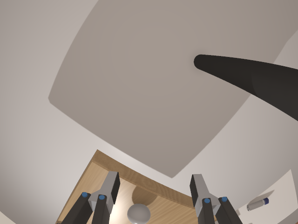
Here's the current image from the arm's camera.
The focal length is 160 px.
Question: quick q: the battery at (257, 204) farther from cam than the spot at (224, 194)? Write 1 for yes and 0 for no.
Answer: 0

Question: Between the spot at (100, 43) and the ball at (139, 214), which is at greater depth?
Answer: The more distant is the spot at (100, 43).

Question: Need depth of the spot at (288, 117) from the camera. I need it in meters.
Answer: It's roughly 0.941 m from the lens.

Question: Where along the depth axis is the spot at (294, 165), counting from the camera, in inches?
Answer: I'd say 45.0 in.

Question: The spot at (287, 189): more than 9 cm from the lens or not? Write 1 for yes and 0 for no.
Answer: 1

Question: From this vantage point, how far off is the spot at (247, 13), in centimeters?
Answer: It's about 70.1 cm away.

